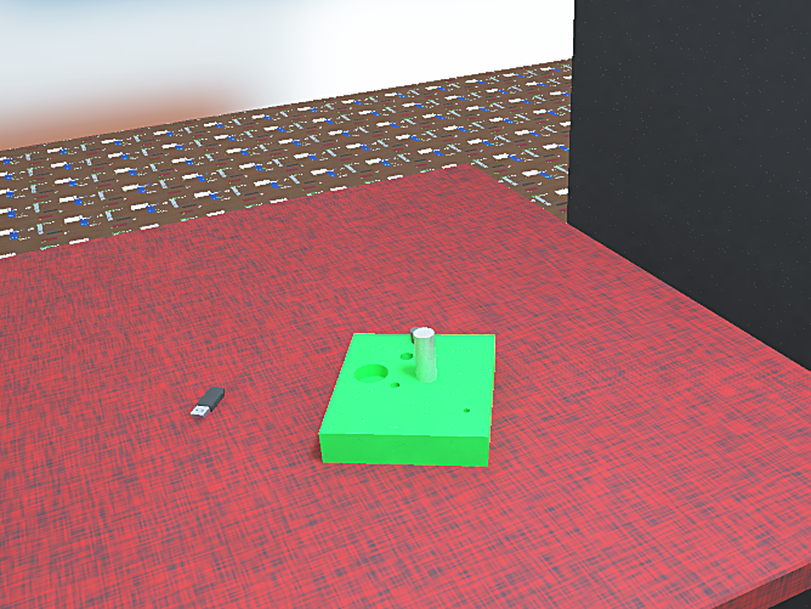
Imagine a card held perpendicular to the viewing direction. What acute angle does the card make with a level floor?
62°.
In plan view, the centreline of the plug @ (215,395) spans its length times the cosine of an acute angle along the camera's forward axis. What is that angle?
18°.
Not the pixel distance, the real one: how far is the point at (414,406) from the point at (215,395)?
18.7 centimetres.
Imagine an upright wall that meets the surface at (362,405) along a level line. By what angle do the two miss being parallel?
90°.
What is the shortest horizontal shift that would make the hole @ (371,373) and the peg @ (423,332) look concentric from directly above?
4.8 centimetres.
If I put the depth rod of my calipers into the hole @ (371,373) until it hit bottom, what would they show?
1.3 centimetres.
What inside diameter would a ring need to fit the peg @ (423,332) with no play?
1.7 centimetres.
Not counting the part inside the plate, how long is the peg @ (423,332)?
4.3 centimetres.
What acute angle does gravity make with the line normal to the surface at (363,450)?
90°.
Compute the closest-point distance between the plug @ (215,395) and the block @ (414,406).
10.7 centimetres.
